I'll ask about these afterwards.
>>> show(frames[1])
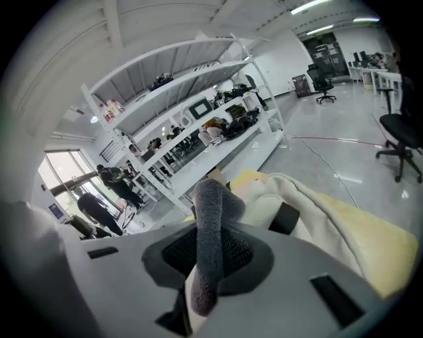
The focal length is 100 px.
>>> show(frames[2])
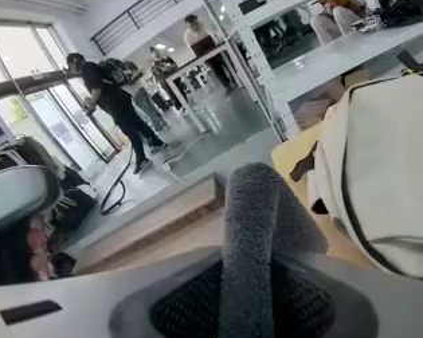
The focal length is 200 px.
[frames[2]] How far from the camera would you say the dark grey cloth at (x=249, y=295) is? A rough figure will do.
77 mm from the camera.
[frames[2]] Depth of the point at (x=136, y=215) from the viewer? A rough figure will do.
1953 mm, roughly.
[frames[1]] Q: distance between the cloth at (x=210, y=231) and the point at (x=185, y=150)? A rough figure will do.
Around 4169 mm, point to point.
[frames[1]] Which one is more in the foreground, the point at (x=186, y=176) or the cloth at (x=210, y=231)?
That would be the cloth at (x=210, y=231).
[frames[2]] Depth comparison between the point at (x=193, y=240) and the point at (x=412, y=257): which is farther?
The point at (x=193, y=240) is more distant.
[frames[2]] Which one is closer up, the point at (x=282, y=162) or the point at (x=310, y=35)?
The point at (x=282, y=162) is the nearer one.
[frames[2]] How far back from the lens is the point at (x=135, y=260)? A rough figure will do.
It's 1583 mm away.
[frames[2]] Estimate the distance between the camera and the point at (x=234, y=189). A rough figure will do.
Estimated at 100 mm.
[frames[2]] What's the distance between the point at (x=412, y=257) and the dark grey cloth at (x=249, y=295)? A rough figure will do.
Roughly 122 mm.
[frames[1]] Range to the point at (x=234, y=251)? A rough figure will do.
It's 70 mm away.
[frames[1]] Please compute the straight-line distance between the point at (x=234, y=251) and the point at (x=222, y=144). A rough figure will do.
It comes to 1240 mm.
